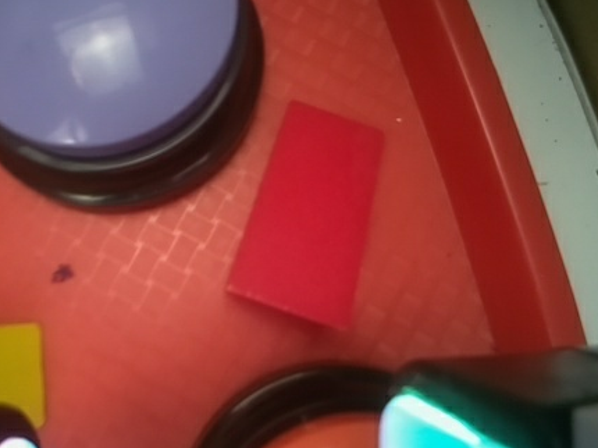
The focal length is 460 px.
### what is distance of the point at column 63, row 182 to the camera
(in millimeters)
114

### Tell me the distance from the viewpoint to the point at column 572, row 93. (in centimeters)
16.8

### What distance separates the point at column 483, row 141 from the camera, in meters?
0.135

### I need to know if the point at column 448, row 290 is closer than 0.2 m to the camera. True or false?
True

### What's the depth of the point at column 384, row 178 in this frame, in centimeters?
14.6

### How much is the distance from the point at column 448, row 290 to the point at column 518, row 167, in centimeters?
3.9

